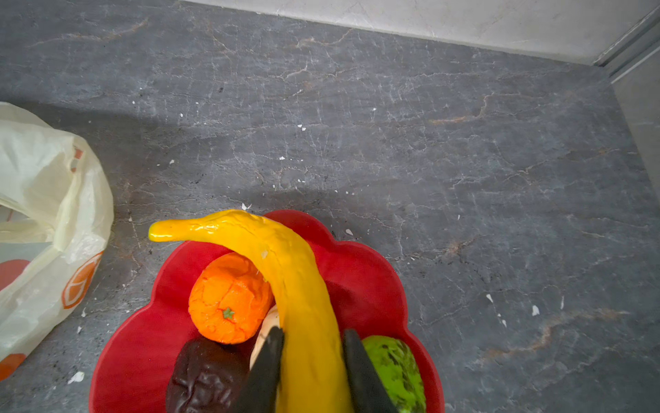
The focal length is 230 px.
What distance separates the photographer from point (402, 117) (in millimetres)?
332

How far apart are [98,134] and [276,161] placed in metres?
0.239

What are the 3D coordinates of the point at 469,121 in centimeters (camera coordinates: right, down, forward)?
(22.2, -11.5, 33.4)

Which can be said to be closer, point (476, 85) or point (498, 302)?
point (498, 302)

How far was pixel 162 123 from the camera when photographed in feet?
1.034

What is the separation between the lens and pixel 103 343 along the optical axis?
0.728 ft

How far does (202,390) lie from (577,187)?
0.467 m

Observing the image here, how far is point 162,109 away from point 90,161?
175 millimetres

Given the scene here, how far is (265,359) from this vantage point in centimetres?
7.1

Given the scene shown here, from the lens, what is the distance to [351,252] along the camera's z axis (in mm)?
216

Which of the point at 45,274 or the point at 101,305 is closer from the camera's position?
the point at 45,274

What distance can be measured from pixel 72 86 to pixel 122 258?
0.887 ft

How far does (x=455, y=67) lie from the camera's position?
37.1cm

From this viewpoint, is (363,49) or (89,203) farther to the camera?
(363,49)

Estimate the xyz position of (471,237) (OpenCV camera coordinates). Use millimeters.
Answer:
(184, 34, 272)

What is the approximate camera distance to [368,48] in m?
0.380

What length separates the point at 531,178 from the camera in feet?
0.996
